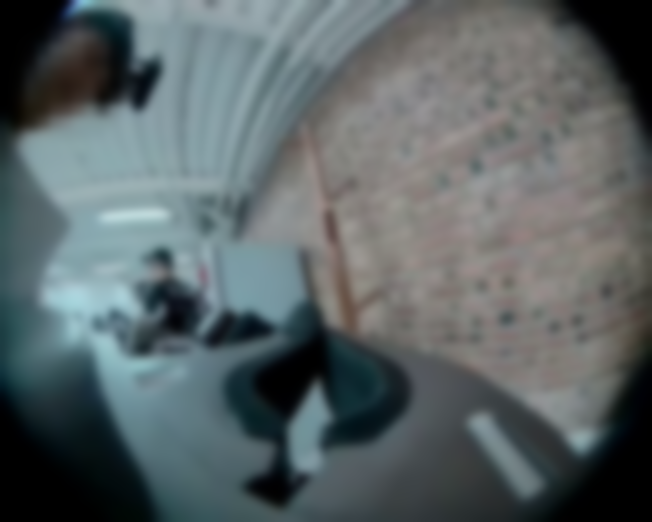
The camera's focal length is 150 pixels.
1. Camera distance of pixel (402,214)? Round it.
0.52m
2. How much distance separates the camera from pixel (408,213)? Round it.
0.51m
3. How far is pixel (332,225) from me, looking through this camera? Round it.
0.31m
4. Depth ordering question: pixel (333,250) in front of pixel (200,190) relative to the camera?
Yes
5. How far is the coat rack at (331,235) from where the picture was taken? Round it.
0.33m
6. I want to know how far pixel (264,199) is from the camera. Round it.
1.61m
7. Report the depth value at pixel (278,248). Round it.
0.89m
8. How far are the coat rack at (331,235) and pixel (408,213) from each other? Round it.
0.35m
